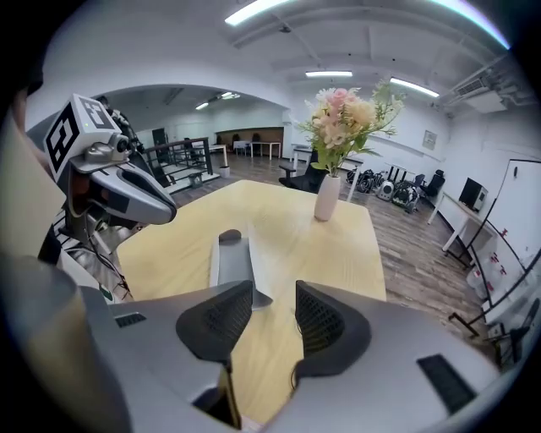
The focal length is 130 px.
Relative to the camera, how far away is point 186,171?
263.4 centimetres

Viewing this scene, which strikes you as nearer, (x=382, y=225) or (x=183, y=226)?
(x=183, y=226)

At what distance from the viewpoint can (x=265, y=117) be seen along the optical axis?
14.822ft

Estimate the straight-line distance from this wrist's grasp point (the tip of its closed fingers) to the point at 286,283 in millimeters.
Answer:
118

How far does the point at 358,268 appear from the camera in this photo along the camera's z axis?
22.9cm

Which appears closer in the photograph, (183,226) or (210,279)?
(210,279)

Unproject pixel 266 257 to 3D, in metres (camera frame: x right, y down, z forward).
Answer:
(-0.015, 0.078, 0.252)

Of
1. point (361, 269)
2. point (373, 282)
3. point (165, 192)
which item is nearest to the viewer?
point (165, 192)

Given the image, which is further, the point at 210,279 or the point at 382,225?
the point at 382,225

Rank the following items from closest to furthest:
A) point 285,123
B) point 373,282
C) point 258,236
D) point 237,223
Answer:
point 373,282 < point 258,236 < point 237,223 < point 285,123

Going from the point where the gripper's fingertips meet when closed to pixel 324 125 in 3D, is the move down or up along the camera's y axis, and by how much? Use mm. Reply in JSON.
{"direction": "up", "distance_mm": 218}

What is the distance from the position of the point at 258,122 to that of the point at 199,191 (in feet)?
14.254

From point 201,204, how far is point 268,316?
1.391ft

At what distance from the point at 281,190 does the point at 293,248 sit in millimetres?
336

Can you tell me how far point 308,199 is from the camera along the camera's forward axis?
48.8cm

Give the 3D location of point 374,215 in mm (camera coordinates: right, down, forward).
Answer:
(1719, -62, 1887)

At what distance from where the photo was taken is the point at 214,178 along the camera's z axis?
9.395 ft

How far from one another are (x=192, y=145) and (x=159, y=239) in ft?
11.795

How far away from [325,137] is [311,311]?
0.249 m

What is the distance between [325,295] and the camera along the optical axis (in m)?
0.077

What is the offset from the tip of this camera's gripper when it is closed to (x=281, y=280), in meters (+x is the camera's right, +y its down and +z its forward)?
(0.019, 0.054, 0.104)

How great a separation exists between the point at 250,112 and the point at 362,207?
6.210 m

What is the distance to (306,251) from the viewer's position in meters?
0.267

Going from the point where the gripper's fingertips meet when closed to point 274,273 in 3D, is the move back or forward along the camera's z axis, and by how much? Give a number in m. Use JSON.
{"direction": "forward", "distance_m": 0.115}

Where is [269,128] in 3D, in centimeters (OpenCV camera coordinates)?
(-20.5, -377.8, 475.6)

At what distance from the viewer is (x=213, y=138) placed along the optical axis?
537.5 centimetres

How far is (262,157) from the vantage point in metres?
5.336
